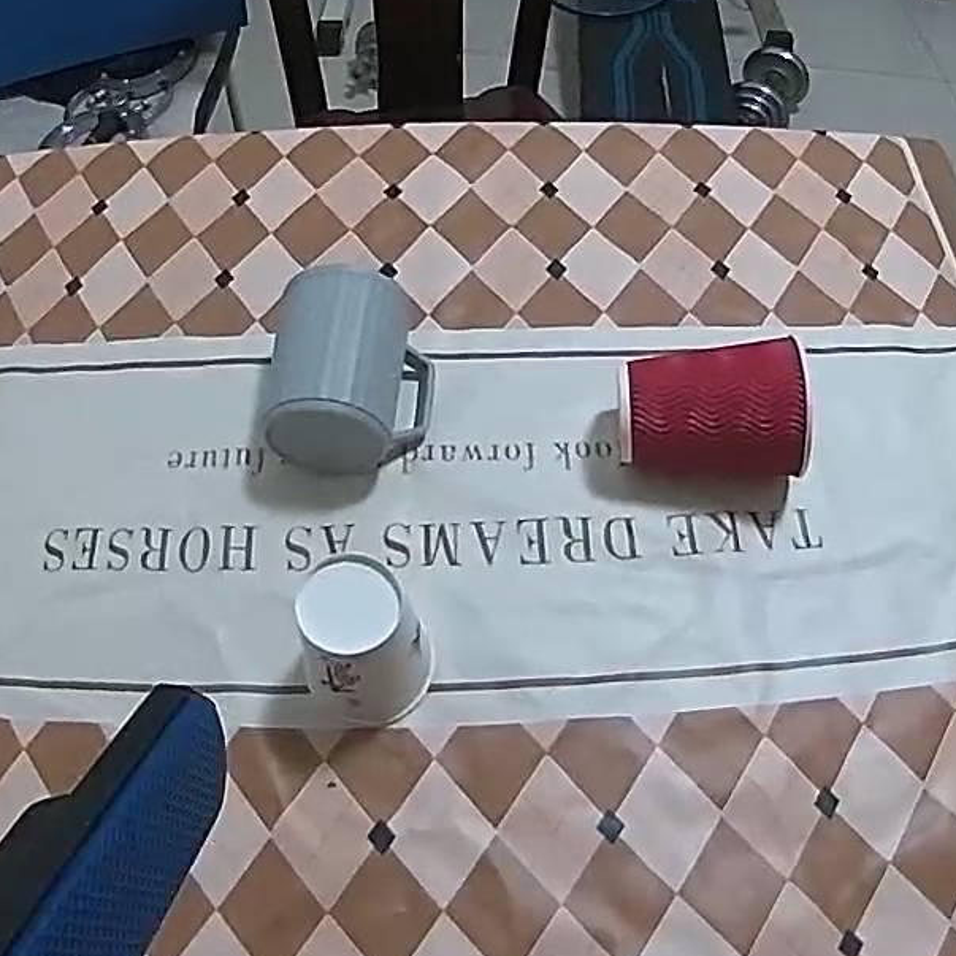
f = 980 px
Taking error as where the robot ended minus where it should be, in image x increasing rightward: if it should be at the red ribbed paper cup at pixel [722, 406] but ended at the grey mug, is the error positive or negative?
=> negative
Compared with the red ribbed paper cup at pixel [722, 406], which side edge of the frame is the white paper cup at pixel [370, 657] farther from, left or right?
=> right
